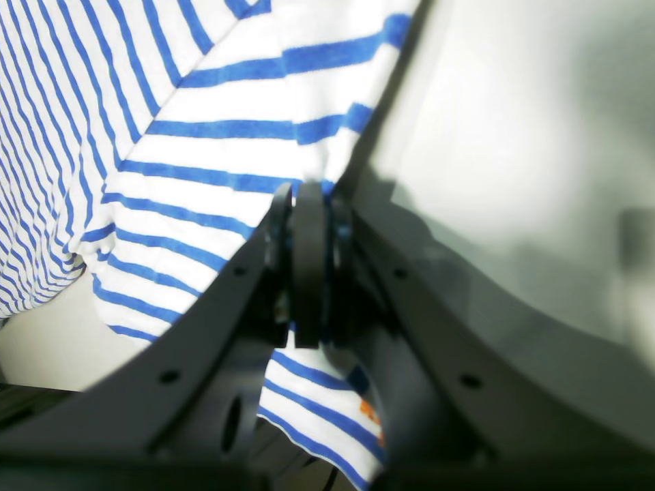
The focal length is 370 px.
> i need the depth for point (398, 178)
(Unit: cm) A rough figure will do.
11
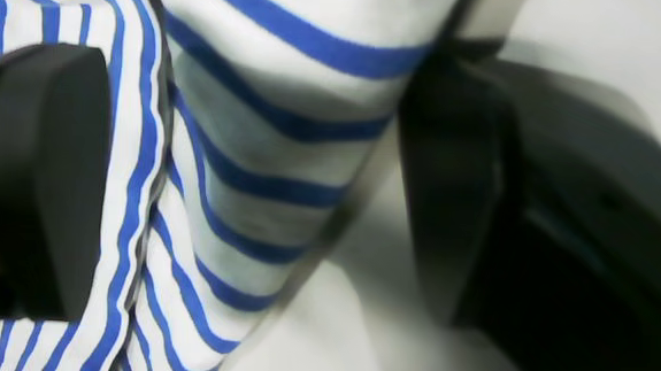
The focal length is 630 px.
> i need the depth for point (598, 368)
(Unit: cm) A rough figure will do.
7
